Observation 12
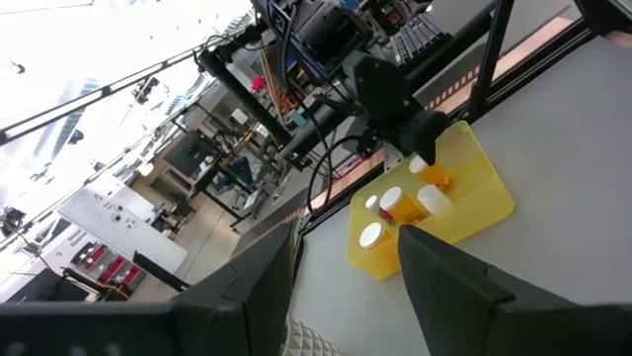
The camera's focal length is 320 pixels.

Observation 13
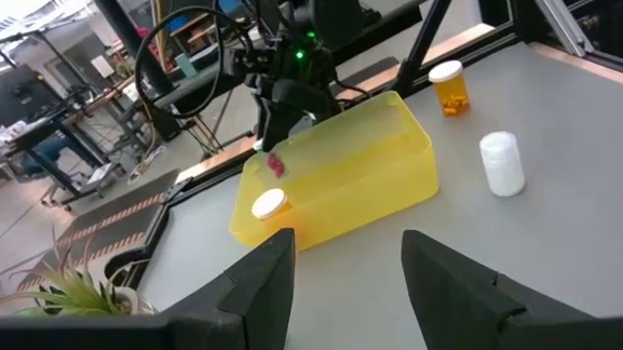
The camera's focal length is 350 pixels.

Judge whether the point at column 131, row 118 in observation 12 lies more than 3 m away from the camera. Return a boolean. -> True
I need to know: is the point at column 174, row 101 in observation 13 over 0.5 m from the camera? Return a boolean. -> True
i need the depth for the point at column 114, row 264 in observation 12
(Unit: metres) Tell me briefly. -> Somewhere near 4.55 m.
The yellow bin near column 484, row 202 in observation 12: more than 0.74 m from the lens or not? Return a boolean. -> False
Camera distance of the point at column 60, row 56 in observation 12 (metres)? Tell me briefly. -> Estimated at 3.40 m.
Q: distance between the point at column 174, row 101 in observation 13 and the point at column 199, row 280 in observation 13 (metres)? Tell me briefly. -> approx 0.60 m
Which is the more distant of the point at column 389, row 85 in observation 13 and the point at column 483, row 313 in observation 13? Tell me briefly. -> That's the point at column 389, row 85 in observation 13.
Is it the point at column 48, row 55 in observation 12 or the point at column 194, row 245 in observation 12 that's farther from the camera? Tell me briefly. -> The more distant is the point at column 194, row 245 in observation 12.
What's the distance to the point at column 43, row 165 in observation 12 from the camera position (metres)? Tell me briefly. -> Its depth is about 4.21 m.
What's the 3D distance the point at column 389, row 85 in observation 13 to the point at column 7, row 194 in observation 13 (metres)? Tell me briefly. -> Just about 6.25 m.
